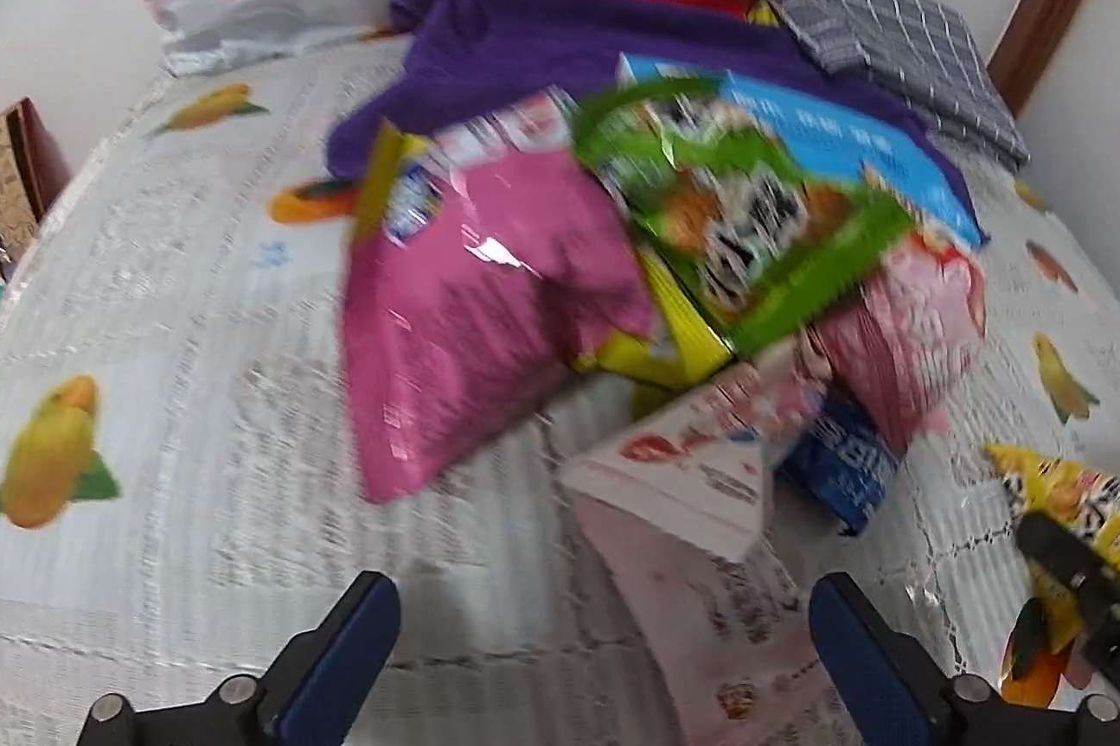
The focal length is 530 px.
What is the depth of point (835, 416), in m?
0.151
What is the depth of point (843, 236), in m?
0.111
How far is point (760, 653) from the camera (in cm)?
11.8
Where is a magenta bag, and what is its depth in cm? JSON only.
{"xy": [468, 319], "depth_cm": 11.8}
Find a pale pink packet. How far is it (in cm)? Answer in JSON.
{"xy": [723, 628], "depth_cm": 11.9}
